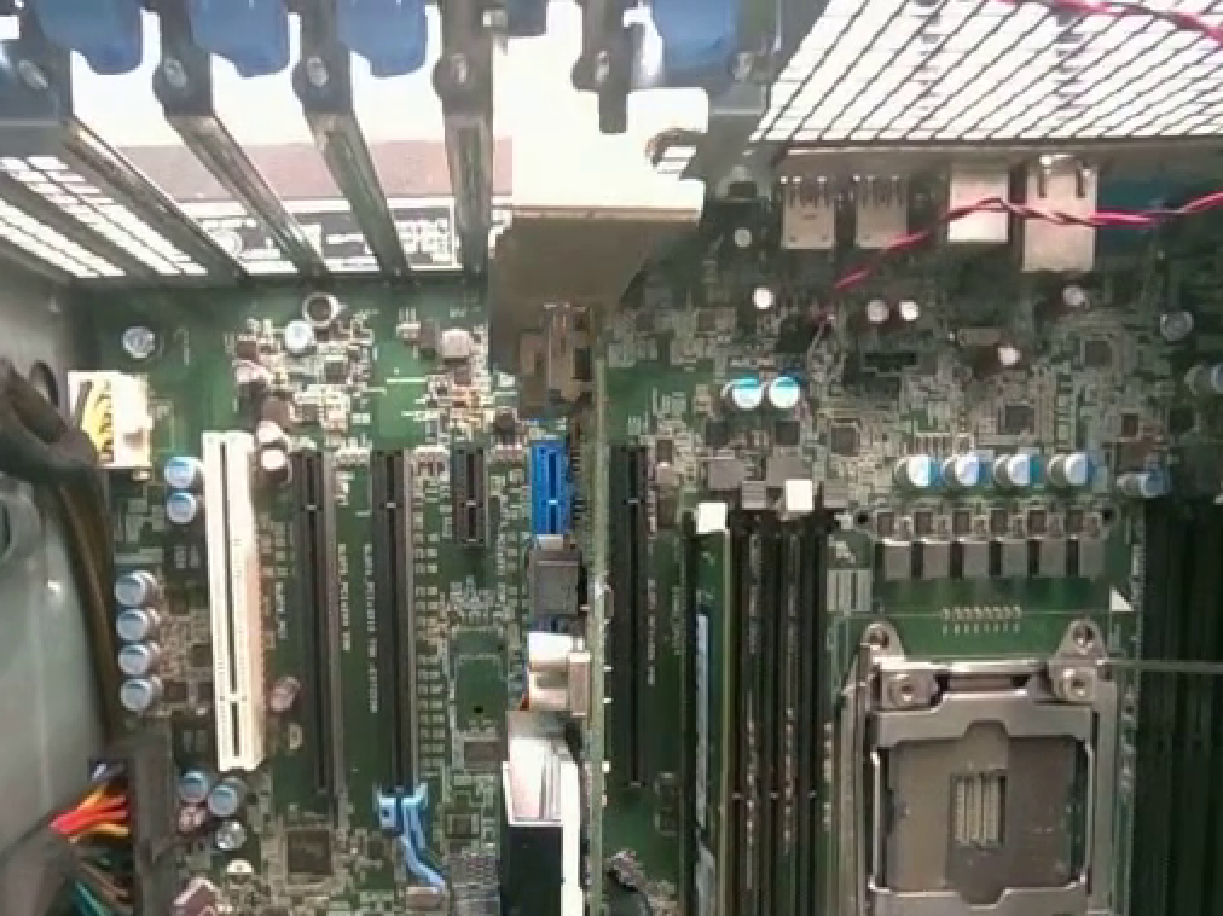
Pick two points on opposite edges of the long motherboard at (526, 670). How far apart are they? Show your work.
Physical size ≈ 26.2 cm
Opposite edges: (126, 670), (1175, 670)
Size in pixels = 1175 − 126 = 1049 px
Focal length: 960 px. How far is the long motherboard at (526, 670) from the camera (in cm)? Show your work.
Distance = focal length × physical size ÷ size in pixels = 960 × 26.2 ÷ 1049 = 24.0 cm
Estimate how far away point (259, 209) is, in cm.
18.5
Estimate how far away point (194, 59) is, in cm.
13.3
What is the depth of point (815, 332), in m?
0.244
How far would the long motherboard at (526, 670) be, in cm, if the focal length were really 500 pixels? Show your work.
Distance = focal length × physical size ÷ size in pixels = 500 × 26.2 ÷ 1049 = 12.5 cm
